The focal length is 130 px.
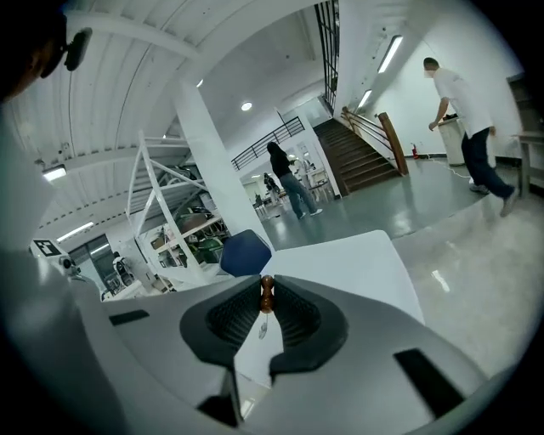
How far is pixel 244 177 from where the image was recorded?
7085 mm

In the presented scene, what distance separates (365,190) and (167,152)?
3.219 meters

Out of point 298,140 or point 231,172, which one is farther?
point 298,140

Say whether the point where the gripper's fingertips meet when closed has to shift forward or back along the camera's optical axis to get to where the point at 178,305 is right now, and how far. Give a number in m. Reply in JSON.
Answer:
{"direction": "back", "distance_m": 0.053}

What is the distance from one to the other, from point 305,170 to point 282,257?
14.838 ft

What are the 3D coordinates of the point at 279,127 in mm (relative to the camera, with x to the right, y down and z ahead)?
(373, -4481, 5868)

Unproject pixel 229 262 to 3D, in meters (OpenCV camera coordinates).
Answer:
(-0.364, 0.424, 1.041)

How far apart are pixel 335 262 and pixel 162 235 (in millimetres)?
2029

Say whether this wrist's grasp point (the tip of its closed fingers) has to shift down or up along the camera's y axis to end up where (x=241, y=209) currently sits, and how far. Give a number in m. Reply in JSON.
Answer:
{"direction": "up", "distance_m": 0.098}

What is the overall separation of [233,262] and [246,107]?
678.9 cm

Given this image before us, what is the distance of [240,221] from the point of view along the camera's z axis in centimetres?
122.5

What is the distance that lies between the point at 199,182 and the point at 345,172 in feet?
10.201

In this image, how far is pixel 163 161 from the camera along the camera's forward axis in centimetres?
111.6

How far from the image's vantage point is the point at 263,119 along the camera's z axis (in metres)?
5.916

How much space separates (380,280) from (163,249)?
5.442ft

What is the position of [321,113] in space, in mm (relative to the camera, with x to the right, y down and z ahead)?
(2447, -4955, 5134)

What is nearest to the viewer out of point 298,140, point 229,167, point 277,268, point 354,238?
point 354,238

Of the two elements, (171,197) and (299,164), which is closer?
(171,197)

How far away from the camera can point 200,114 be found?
106.8 cm

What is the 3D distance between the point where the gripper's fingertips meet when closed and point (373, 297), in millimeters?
381

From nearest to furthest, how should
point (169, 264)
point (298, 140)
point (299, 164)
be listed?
point (169, 264)
point (299, 164)
point (298, 140)

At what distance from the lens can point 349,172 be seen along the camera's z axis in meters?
2.754

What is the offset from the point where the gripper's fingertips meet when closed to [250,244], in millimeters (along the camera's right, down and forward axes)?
(-175, 202, 946)

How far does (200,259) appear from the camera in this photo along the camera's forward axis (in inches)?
53.89

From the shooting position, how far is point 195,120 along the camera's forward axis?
3.368 feet

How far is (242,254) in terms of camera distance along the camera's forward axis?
104.0cm

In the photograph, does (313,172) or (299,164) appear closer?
(313,172)
